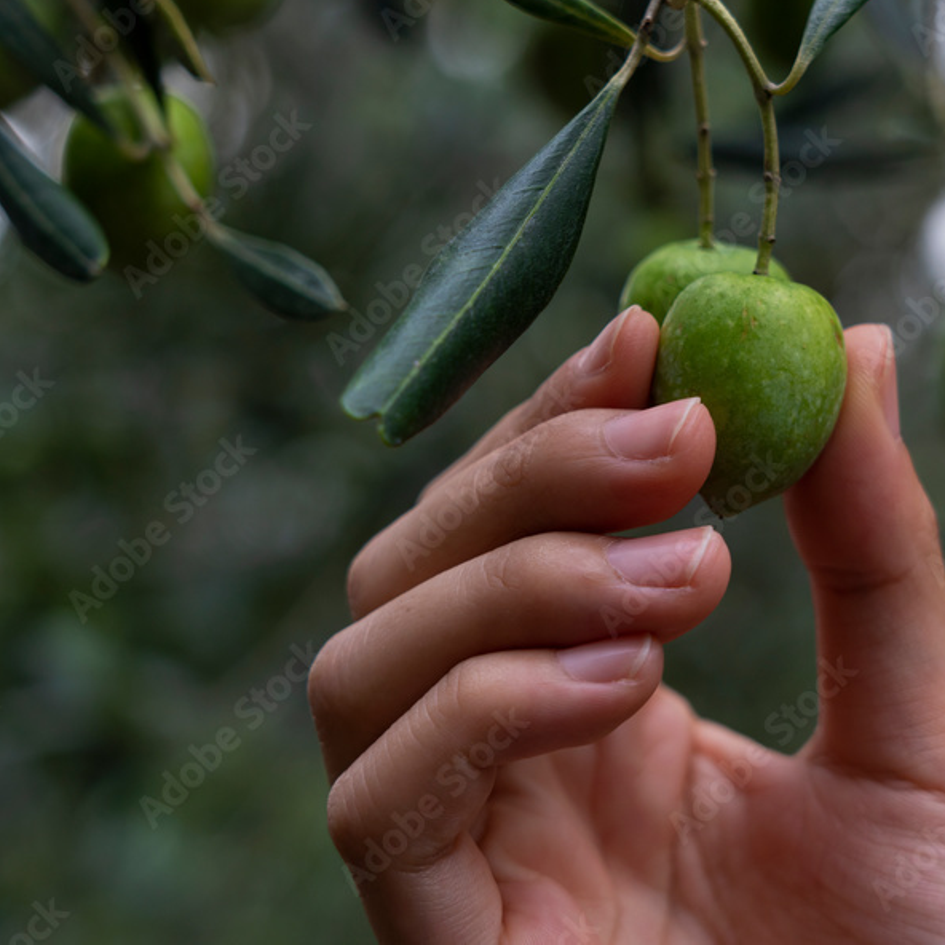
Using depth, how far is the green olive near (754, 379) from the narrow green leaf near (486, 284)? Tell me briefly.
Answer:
Looks like 1.4 in.
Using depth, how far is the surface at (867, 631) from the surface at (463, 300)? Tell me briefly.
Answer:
Looks like 3.9 in.
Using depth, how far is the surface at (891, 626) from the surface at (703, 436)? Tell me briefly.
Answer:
Looks like 2.8 in.
